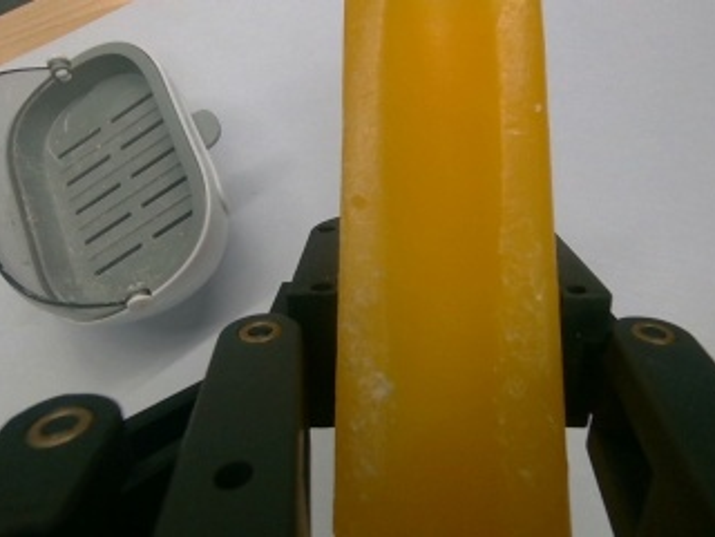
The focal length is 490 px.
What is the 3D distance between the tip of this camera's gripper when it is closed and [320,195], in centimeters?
15.4

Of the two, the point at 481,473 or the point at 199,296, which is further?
the point at 199,296

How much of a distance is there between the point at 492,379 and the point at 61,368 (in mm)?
231

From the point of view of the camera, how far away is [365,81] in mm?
81

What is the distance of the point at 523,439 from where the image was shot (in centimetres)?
6.8

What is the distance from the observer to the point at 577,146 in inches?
9.83

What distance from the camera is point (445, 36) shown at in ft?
0.260

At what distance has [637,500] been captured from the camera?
65 millimetres

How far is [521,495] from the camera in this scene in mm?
66

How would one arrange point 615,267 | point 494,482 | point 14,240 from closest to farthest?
point 494,482 < point 14,240 < point 615,267

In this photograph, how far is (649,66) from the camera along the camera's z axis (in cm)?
25.9

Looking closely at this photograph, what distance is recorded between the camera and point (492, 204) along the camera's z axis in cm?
7.4

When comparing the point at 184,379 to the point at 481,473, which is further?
the point at 184,379

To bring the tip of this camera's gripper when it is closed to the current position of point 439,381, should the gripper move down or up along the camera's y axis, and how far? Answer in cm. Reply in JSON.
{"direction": "down", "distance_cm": 2.1}

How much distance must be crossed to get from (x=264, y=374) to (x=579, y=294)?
0.054 metres

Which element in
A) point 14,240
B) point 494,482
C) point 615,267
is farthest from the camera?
point 615,267

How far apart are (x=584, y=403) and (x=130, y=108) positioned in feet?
0.763

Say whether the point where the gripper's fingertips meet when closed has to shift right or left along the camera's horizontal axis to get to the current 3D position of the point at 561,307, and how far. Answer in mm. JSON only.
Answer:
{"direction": "right", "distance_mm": 21}

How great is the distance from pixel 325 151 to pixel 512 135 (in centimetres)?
19.4

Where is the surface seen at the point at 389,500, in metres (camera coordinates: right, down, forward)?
(0.005, 0.033, 0.068)

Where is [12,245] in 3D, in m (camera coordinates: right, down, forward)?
(-0.135, -0.009, 0.201)

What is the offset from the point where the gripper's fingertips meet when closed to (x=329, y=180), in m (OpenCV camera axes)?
(-0.028, -0.042, 0.149)

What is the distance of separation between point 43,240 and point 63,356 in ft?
0.186

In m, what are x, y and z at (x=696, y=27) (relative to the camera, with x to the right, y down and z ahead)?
(0.197, -0.140, 0.264)

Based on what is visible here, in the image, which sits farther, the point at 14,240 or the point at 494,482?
the point at 14,240

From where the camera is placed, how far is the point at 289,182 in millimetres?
257

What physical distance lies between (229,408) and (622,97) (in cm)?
27.6
